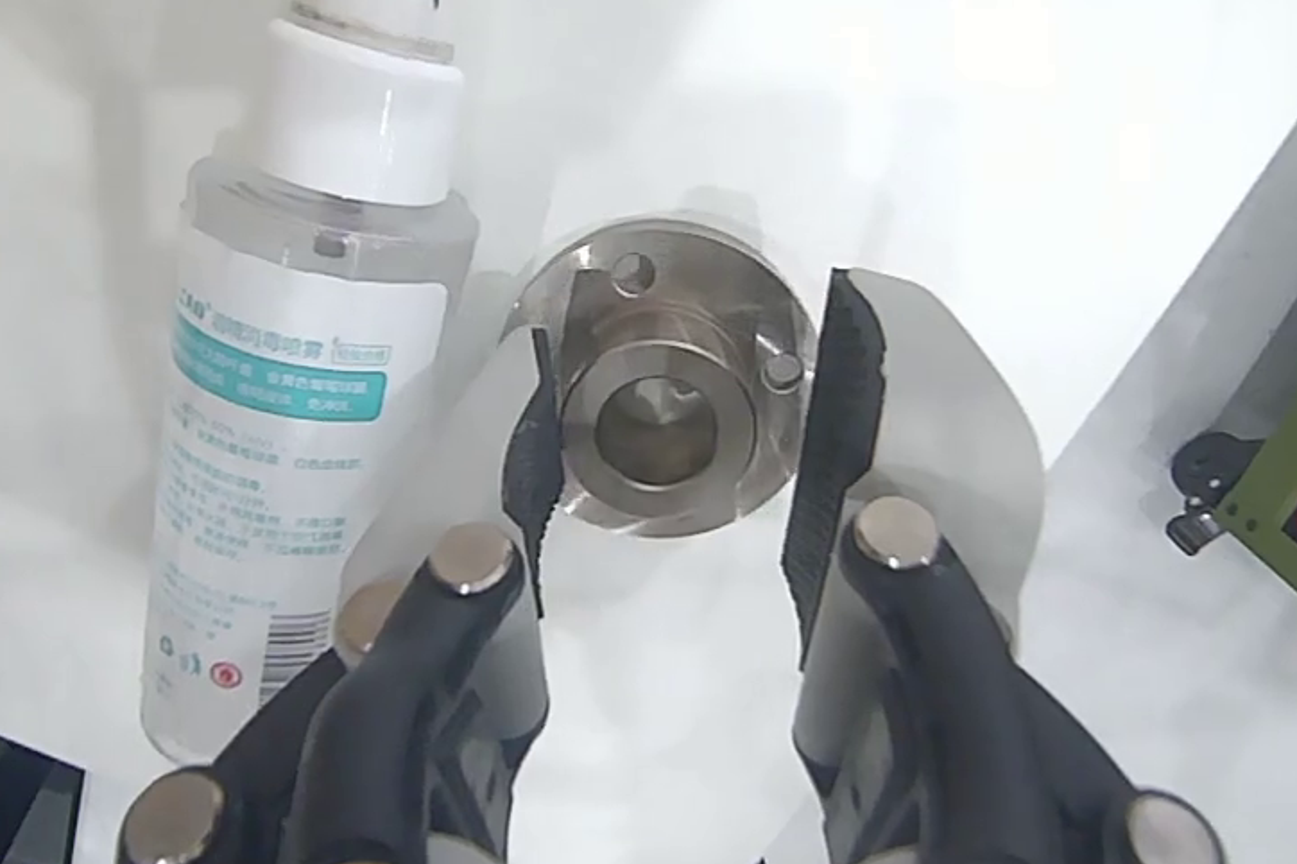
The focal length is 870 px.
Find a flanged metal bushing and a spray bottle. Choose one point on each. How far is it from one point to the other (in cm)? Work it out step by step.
Flanged metal bushing: pixel (681, 352), depth ≈ 12.3 cm
Spray bottle: pixel (323, 253), depth ≈ 11.3 cm
Offset across the image ≈ 4.9 cm
Depth offset = 12.3 - 11.3 = 1.0 cm
Distance = √(offset across the image² + depth offset²) = √(4.9² + 1.0²) = 5.0 cm
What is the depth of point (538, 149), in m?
0.14
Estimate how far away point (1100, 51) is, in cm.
13.0
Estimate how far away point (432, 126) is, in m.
0.12
